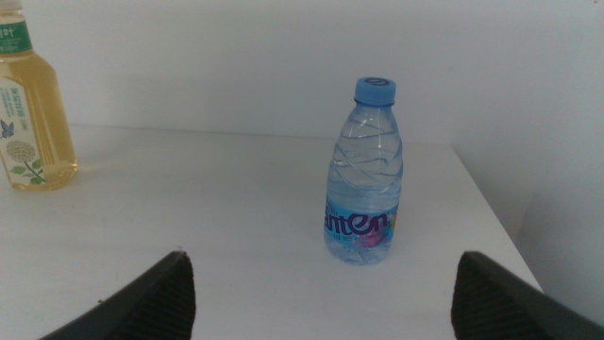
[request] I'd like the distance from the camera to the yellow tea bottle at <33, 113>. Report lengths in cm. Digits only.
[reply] 44.1
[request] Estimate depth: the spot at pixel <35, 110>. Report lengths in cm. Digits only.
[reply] 44.2
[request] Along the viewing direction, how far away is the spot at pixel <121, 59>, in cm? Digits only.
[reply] 60.0
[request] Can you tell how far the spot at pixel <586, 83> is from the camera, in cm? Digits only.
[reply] 55.3
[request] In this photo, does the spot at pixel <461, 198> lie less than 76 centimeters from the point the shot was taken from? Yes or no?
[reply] Yes.
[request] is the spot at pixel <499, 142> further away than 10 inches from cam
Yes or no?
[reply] Yes.
